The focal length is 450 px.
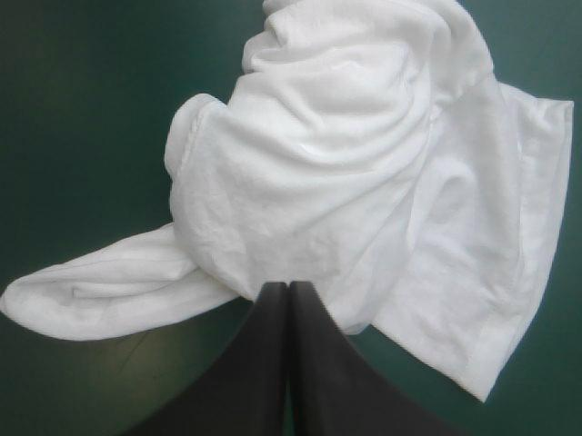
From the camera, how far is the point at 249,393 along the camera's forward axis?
0.226 ft

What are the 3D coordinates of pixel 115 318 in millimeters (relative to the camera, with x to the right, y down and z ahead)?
(-98, 70, 257)

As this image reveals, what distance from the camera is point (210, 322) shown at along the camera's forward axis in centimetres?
26.8

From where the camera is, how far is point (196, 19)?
0.280 meters

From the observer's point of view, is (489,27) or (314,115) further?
(489,27)

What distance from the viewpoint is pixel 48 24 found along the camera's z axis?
285 millimetres

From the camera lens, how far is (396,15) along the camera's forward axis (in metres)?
0.207

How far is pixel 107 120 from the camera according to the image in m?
0.279

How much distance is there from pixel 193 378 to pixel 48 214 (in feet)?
0.434

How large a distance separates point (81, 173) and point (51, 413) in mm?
144

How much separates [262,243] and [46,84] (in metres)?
0.183

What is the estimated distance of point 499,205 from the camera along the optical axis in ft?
0.854

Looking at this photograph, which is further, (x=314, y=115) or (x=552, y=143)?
(x=552, y=143)

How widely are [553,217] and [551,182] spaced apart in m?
0.020

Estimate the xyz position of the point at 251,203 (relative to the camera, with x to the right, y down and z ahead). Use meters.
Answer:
(-0.016, 0.004, 0.203)

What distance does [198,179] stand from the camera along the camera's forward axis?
0.657 ft

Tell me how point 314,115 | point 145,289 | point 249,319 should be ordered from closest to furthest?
point 249,319, point 314,115, point 145,289
